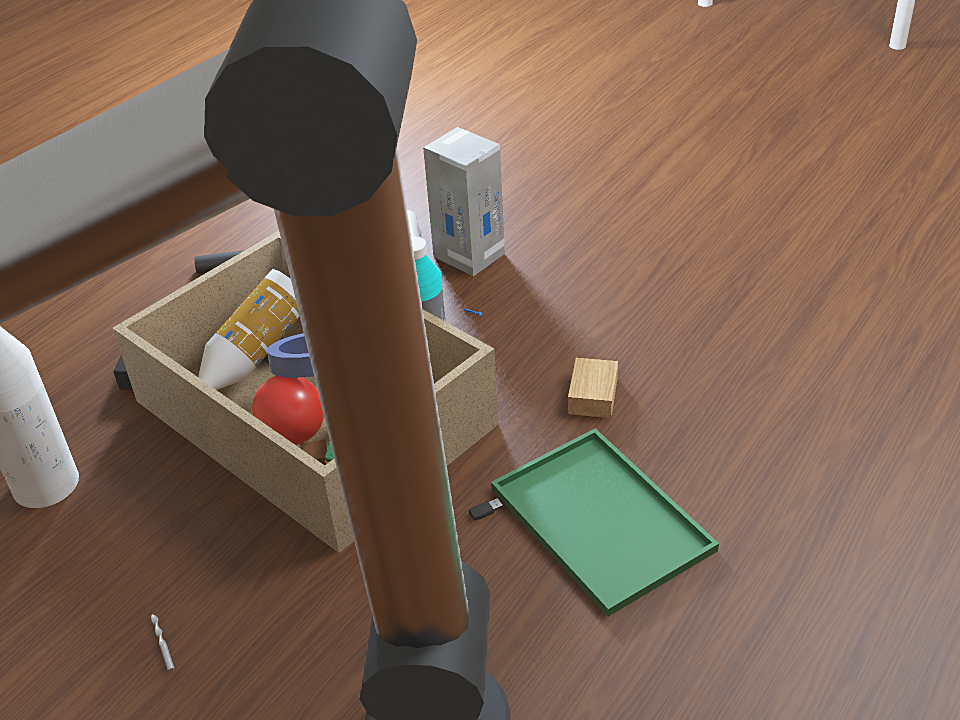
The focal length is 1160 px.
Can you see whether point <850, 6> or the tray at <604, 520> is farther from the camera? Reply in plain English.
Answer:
Point <850, 6> is further.
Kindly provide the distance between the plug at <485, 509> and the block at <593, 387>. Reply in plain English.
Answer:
Somewhere around 22 cm.
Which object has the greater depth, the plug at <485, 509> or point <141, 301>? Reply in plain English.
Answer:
Farther: point <141, 301>
